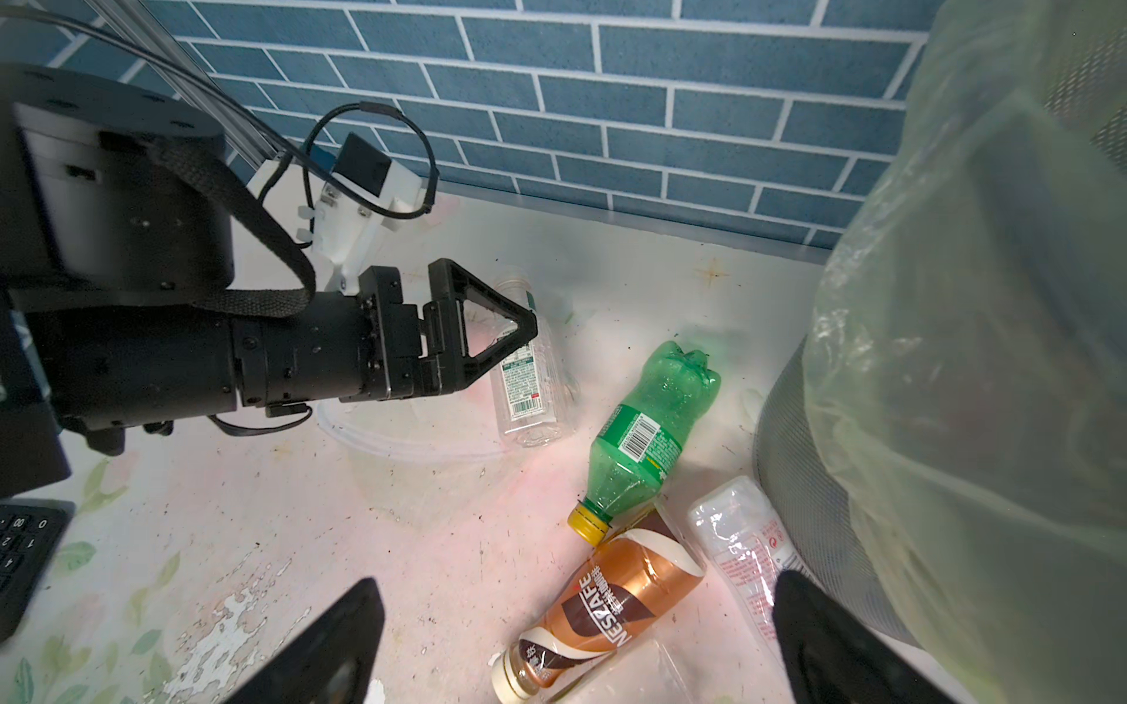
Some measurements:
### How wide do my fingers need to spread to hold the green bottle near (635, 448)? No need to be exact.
6 cm

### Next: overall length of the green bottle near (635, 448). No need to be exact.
16 cm

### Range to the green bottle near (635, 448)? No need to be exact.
29 cm

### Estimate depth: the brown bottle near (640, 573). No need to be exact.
26 cm

